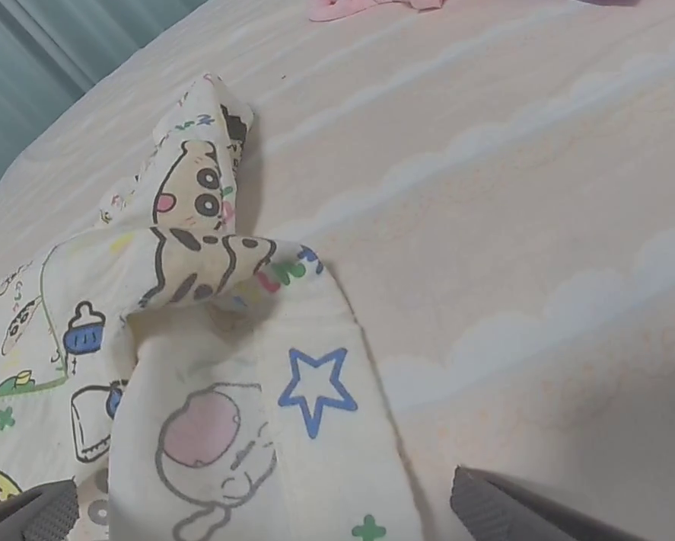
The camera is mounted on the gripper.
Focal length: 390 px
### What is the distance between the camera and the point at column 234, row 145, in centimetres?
21.1 centimetres.

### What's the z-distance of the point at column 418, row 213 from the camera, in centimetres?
14.2 centimetres.

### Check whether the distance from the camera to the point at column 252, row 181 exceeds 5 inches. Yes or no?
Yes.

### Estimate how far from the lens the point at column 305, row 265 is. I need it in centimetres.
13.6 centimetres.

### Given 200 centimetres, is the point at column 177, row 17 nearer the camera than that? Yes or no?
Yes.

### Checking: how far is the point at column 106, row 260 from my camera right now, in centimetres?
11.0 centimetres.

